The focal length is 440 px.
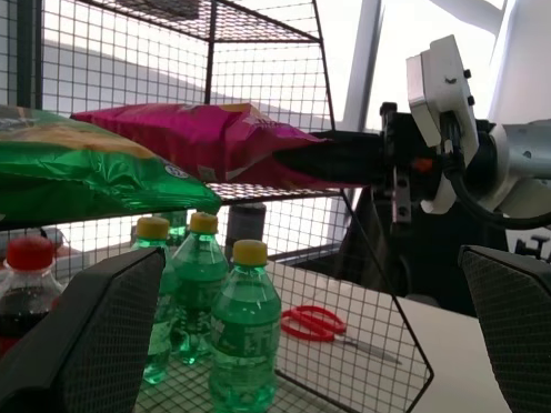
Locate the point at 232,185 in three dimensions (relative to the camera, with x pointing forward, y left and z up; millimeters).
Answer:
(285, 28, 13)

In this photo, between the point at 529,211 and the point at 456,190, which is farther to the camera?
the point at 529,211

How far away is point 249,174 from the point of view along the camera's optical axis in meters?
0.281

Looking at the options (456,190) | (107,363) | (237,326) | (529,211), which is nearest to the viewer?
(107,363)

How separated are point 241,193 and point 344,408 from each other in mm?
253

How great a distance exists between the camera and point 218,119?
0.280 meters

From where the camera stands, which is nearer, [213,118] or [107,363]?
[107,363]

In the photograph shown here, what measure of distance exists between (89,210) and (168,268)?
0.230 meters

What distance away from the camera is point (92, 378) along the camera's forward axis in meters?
0.065

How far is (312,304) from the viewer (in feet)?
2.153

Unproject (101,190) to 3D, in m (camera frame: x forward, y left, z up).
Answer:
(0.166, 0.066, 0.006)

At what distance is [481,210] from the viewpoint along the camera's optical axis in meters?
0.237

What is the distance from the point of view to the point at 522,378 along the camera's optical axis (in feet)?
0.258

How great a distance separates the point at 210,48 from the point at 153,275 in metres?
0.446

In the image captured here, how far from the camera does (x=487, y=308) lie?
3.65 inches

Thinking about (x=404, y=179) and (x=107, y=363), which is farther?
(x=404, y=179)

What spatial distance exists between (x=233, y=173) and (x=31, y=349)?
222 mm

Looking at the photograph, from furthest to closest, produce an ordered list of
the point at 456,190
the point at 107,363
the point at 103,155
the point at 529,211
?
the point at 529,211 > the point at 456,190 > the point at 103,155 > the point at 107,363

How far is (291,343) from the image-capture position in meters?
0.532

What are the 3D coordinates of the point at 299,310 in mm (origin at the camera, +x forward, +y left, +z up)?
(625, -34, -150)

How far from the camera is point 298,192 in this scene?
0.320 metres

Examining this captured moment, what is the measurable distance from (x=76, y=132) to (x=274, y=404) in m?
0.320
